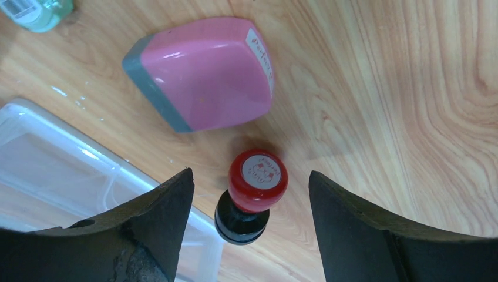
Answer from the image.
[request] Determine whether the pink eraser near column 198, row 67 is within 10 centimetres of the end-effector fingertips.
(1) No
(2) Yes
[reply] (2) Yes
